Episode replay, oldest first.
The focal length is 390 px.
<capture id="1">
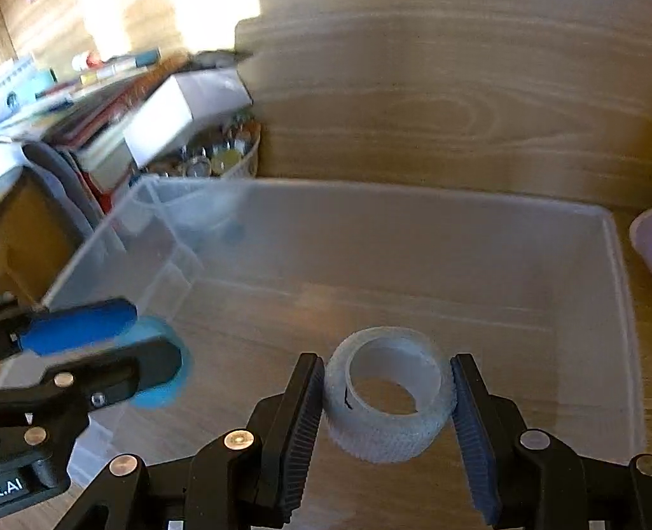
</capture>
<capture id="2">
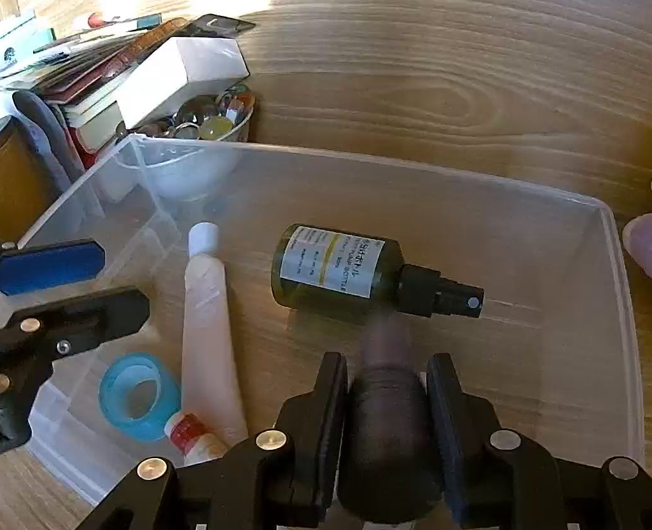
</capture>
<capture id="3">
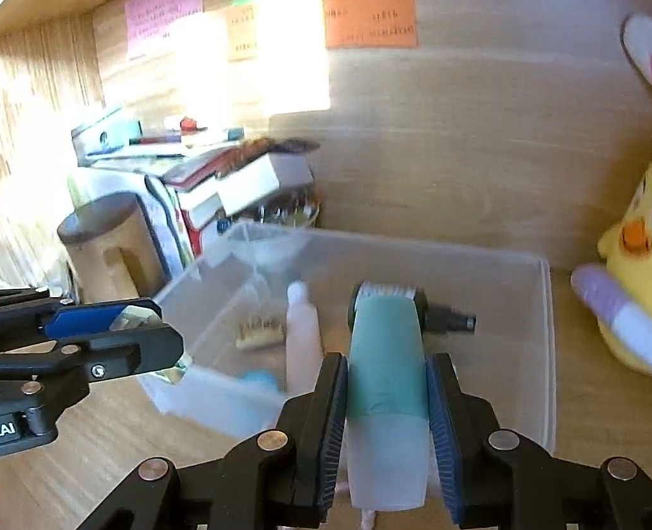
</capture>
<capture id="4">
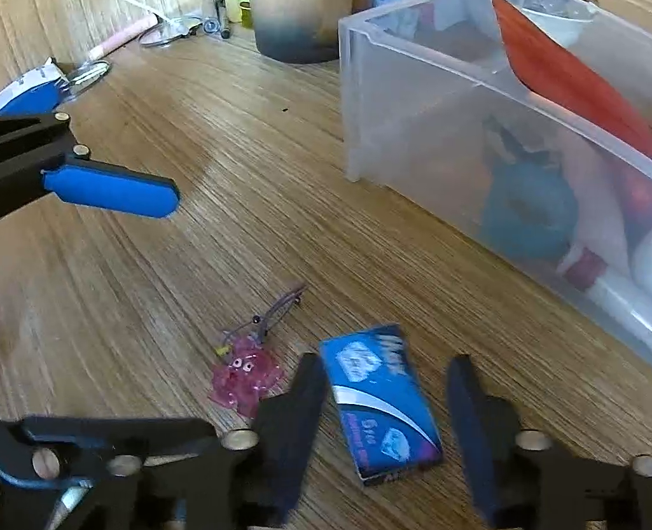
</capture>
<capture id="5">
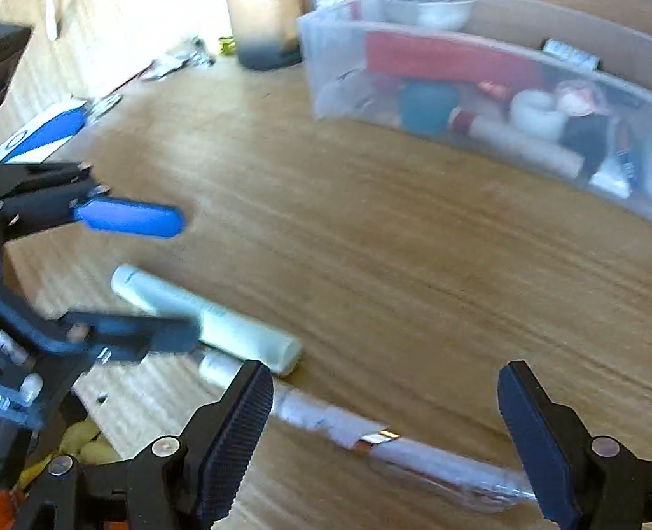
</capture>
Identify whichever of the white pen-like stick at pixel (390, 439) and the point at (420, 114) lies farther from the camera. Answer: The point at (420, 114)
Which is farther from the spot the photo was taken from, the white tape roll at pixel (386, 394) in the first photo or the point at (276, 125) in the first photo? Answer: The point at (276, 125) in the first photo
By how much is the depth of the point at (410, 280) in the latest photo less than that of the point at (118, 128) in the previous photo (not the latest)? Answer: 0.064 m
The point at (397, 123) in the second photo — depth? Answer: Around 0.256 m
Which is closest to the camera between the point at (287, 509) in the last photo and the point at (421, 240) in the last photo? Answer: The point at (287, 509) in the last photo
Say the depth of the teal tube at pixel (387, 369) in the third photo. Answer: Around 0.109 m
